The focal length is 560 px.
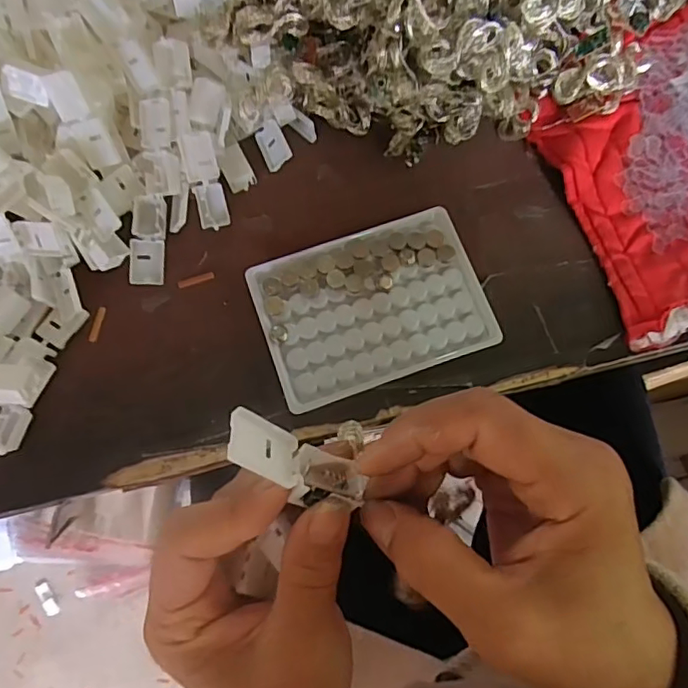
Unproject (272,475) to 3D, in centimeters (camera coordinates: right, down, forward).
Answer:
(-2.3, 4.3, 18.3)

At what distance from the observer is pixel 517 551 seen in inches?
7.15

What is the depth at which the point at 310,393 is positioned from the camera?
1.056 feet

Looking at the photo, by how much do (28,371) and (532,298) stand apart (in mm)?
292

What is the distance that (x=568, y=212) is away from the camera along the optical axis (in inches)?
13.86

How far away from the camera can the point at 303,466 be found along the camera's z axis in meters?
0.196

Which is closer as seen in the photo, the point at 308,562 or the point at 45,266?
the point at 308,562

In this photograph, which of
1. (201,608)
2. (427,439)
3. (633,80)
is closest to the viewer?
(427,439)

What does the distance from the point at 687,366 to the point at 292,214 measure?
43.0cm

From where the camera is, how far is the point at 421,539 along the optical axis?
0.180m

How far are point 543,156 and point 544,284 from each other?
88 millimetres

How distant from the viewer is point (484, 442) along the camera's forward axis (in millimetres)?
170

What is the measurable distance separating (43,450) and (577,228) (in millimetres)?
344

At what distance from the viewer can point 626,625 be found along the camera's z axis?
17.4 cm

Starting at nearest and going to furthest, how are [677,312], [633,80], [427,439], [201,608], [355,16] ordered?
1. [427,439]
2. [201,608]
3. [355,16]
4. [677,312]
5. [633,80]

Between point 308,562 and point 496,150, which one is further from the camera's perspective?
point 496,150

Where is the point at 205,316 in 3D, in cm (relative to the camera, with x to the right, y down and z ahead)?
(-8.4, -1.6, 33.9)

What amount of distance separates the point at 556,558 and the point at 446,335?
0.174 meters

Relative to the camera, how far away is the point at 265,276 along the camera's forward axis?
1.100 feet

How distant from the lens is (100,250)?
0.332 m

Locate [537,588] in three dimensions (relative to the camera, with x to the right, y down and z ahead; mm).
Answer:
(59, 75, 171)

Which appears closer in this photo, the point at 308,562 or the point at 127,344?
the point at 308,562

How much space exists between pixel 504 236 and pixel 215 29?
0.674ft
